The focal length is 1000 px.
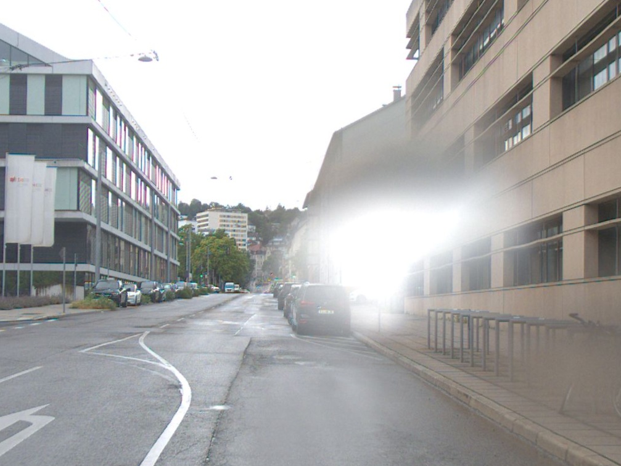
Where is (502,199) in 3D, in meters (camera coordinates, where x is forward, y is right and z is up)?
(32.84, 6.32, 1.05)

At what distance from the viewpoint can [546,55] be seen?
2806 centimetres

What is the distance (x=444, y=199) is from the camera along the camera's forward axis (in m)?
44.0

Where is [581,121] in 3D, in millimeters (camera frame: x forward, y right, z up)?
(24710, 6675, 2602)

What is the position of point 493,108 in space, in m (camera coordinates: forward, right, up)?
(34.88, 6.34, 4.11)

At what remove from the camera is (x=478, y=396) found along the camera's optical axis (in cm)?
1323

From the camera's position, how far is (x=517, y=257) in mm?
32520

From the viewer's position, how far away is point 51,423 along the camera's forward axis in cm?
1091

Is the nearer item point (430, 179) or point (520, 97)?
point (520, 97)

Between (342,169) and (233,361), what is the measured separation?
5832cm

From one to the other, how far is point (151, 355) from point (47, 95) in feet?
198

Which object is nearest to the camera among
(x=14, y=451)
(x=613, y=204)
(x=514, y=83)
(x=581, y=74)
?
(x=14, y=451)

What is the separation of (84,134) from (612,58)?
5751 cm

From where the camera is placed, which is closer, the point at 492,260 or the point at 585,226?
the point at 585,226

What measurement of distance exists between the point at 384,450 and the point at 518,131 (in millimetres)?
27494

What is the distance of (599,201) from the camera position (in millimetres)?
24120

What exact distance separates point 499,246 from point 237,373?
17.9 meters

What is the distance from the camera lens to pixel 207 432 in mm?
10297

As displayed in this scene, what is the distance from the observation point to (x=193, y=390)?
14.3 m

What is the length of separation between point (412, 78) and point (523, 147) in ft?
82.1

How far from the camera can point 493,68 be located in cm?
3473

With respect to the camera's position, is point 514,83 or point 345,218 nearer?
point 514,83

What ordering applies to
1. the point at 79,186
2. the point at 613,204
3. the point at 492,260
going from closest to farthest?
the point at 613,204 < the point at 492,260 < the point at 79,186
